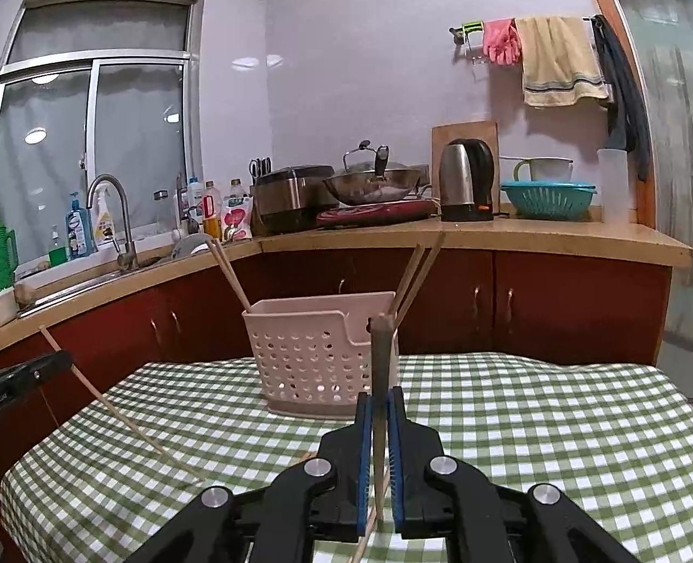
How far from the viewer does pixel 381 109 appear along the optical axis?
4.295ft

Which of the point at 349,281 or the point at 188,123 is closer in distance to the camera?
the point at 349,281

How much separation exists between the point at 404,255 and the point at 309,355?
1.425ft

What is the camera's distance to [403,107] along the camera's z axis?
1247mm

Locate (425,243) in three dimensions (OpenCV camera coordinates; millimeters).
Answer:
(168, -83, 701)

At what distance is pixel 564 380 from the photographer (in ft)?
1.26

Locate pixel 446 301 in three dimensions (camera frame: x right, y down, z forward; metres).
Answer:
(0.224, 0.043, 0.718)

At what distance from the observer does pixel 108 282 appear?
70.8 cm

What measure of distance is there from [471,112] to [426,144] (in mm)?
226

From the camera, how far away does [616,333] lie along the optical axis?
1.594ft

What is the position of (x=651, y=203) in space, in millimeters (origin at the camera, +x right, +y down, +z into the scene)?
(965, -294, 709)

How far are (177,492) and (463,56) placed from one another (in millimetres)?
1488

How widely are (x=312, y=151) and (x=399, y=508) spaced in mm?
1713

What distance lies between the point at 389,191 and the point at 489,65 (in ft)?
2.21

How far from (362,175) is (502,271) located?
537 millimetres

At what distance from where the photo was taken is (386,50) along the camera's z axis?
1210 mm

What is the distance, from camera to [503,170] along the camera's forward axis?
104.6 centimetres

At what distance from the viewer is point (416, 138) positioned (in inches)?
49.20

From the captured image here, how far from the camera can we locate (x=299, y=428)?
39.2cm

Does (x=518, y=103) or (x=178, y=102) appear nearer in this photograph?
(x=518, y=103)

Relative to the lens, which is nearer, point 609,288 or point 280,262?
point 609,288

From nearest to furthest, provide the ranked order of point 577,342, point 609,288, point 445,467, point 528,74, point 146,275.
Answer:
point 445,467 < point 609,288 < point 577,342 < point 146,275 < point 528,74

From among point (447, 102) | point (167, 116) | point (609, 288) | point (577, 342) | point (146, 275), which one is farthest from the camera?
point (167, 116)
